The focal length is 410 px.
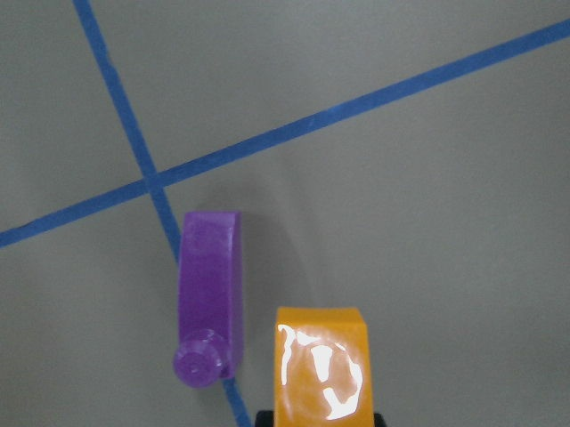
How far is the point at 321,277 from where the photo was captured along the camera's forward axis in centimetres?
26.4

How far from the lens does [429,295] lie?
0.260 m

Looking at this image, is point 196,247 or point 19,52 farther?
point 19,52

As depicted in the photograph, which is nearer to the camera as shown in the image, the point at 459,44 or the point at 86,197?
the point at 459,44

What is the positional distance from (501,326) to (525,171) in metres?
0.097

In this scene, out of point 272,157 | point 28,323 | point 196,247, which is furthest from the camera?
point 28,323

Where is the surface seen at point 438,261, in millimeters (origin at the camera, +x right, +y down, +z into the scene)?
(95, 31, 258)

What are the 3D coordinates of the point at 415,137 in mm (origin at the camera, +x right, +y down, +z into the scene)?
(80, -46, 254)

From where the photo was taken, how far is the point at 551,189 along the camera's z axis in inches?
9.82

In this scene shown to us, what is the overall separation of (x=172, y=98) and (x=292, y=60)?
0.080m

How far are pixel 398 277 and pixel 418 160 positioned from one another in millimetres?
74

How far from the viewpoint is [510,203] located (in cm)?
25.2

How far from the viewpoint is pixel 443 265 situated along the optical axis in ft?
0.846

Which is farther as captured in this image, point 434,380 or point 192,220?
point 434,380

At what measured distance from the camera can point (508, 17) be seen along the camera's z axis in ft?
0.801

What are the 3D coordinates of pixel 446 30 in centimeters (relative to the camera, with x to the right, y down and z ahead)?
(9.7, -10.9, 24.8)

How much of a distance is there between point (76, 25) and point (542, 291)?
13.39 inches

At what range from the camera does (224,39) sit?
0.258m

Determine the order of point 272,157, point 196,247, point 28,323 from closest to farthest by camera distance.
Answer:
1. point 196,247
2. point 272,157
3. point 28,323

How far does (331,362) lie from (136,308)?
184 mm

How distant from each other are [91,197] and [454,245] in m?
0.236

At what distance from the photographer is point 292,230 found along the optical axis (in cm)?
26.4

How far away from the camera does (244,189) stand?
0.264 m
